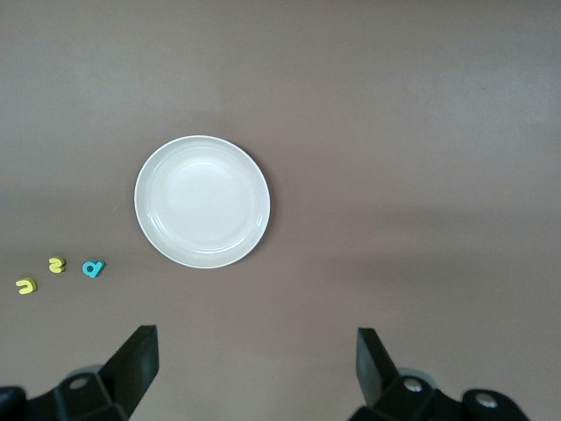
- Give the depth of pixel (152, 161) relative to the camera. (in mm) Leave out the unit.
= 485
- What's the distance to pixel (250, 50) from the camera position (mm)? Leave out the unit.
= 470
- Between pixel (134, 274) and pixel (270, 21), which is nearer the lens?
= pixel (270, 21)
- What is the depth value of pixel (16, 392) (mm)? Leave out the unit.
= 120
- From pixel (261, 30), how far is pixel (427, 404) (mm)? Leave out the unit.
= 483
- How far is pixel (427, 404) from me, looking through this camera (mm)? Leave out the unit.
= 97
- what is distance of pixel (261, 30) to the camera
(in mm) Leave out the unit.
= 464
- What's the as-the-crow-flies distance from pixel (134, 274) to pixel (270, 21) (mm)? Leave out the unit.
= 435
